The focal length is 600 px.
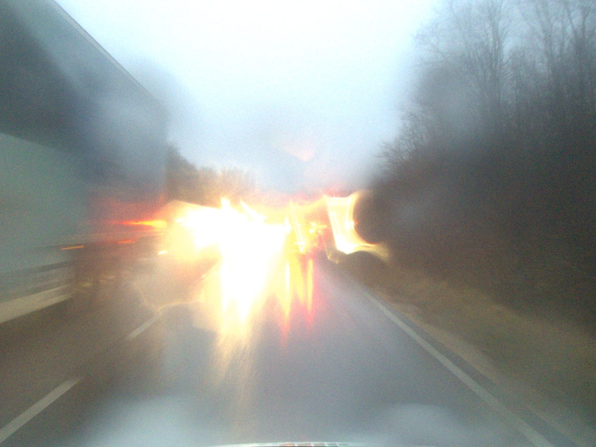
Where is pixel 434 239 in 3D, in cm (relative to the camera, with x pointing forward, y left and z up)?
(2939, -666, -75)

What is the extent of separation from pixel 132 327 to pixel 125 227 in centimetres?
265

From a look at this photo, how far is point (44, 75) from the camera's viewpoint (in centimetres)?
697

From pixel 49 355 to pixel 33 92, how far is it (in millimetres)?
2825

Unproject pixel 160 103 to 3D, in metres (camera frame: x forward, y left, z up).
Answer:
(13.33, 3.05, 2.54)

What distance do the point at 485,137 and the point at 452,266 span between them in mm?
6897

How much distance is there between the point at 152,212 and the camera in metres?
13.0

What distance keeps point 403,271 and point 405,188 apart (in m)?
20.7

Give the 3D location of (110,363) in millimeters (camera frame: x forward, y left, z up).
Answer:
(6366, 1983, -1411)

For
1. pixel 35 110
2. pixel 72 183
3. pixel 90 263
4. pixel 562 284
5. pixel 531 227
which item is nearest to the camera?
pixel 35 110

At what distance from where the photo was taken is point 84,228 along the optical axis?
8.52m

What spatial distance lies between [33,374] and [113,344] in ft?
5.92

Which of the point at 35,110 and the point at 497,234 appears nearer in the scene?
the point at 35,110

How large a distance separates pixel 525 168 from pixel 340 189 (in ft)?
172

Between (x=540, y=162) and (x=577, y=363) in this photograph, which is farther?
(x=540, y=162)

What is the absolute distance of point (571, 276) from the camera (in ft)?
49.5

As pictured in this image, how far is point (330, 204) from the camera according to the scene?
73.4 m

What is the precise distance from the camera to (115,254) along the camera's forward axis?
10636 mm

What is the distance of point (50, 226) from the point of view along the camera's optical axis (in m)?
7.21

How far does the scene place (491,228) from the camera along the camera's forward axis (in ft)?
72.6

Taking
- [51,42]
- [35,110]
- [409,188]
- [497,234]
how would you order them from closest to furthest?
[35,110] < [51,42] < [497,234] < [409,188]

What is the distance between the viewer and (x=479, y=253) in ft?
64.0

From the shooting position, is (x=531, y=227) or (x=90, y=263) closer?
(x=90, y=263)
